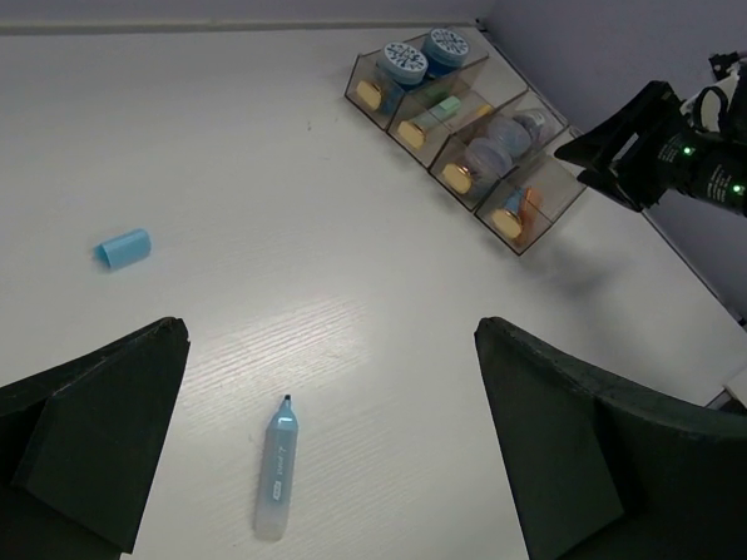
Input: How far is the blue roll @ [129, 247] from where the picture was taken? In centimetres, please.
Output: 42 cm
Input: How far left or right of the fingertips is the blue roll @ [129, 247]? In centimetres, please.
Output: Left by 18 cm
